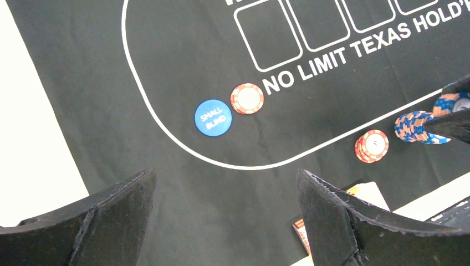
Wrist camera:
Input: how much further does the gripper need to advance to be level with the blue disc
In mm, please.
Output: 147 mm
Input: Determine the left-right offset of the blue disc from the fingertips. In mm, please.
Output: left 25 mm
